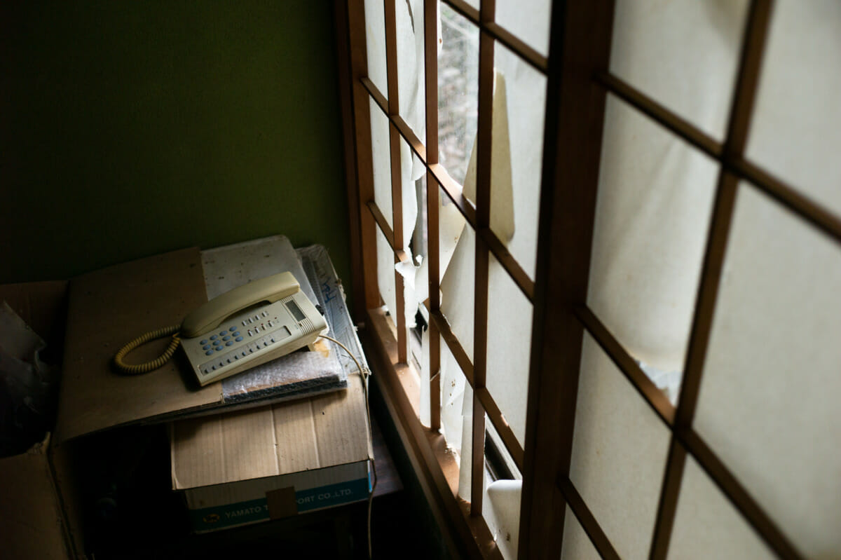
What's the span of the window pane @ [650, 240] along its longest direction (metres)? Roughly is fine. Just the number.

0.3

Depth check: which is nearer the camera, the telephone @ [239, 329] or the window pane @ [650, 240]?

window pane

